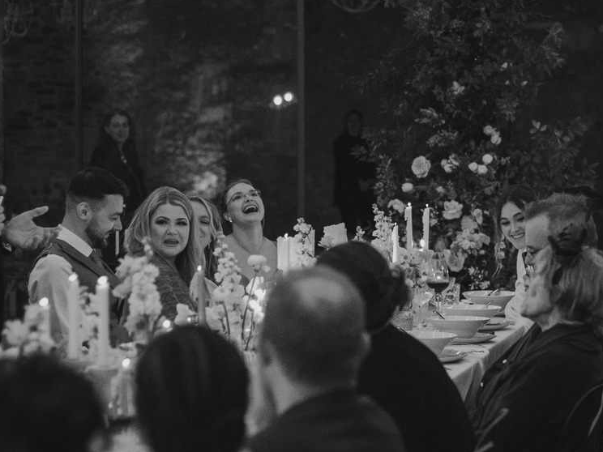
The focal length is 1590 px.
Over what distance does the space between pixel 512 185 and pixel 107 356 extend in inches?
215

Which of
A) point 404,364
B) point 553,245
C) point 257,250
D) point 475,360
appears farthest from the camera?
point 257,250

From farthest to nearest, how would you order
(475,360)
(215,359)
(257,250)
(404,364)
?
(257,250), (475,360), (404,364), (215,359)

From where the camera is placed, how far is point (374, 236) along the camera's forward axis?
25.1ft

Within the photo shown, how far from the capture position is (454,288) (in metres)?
7.37

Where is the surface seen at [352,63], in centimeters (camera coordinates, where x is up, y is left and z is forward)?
(107, -33, 1044)

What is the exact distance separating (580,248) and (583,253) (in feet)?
0.07

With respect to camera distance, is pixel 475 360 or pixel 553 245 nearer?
pixel 553 245

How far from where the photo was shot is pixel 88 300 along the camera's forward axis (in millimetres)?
4602

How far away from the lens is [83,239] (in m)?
6.04

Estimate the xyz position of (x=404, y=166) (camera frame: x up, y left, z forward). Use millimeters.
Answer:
(356, -617, 9483)

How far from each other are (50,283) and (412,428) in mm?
1899

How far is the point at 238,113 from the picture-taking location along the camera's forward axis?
10.7 m

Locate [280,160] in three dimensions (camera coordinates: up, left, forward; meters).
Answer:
(0.43, 0.14, 10.56)

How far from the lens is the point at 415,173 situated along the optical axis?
880 centimetres

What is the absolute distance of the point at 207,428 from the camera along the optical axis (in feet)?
7.55

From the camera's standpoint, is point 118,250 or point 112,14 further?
point 112,14

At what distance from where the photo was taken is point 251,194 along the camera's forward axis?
7.09 metres

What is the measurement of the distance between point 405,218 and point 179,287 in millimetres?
2701

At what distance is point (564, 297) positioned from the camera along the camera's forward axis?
4650 mm

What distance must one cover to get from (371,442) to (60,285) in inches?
97.9

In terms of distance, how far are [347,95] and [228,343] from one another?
26.4 ft

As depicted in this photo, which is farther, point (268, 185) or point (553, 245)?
point (268, 185)
